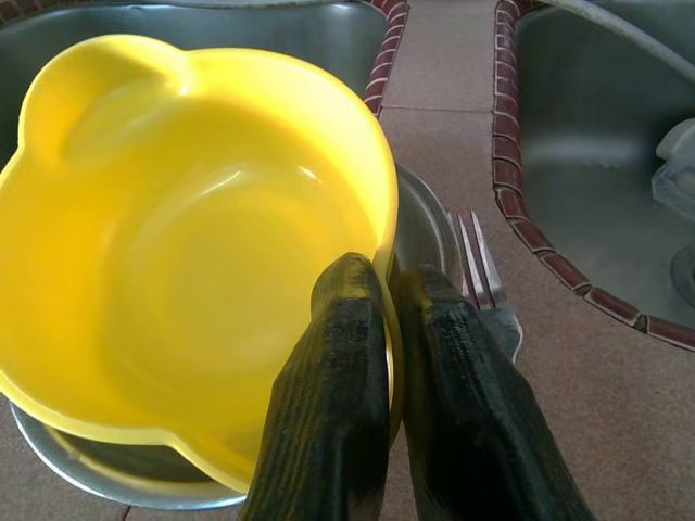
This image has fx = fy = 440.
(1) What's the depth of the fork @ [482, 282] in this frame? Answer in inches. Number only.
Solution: 6.5
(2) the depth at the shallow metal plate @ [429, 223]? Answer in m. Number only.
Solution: 0.155
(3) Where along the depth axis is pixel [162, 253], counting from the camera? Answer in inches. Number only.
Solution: 6.2
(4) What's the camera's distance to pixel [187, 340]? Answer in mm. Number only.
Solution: 141
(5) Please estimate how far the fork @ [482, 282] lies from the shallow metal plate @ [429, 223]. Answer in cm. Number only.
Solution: 3.3
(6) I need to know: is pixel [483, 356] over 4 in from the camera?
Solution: No
